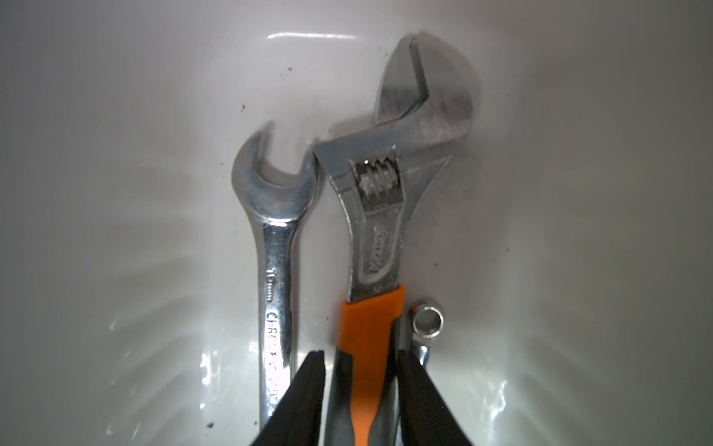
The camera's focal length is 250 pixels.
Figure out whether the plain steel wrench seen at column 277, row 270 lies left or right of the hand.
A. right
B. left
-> B
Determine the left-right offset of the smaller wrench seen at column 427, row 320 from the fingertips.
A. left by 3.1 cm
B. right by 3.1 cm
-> B
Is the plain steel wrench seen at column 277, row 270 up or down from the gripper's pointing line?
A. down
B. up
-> B
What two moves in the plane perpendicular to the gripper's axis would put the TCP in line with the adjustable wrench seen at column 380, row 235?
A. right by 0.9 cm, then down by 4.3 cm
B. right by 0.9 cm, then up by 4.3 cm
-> B
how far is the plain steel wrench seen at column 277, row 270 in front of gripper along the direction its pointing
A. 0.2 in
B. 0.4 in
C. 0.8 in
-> C
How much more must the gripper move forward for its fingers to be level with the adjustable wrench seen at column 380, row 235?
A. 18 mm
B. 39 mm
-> A
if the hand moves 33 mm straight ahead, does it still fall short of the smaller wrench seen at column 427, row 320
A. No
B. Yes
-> A
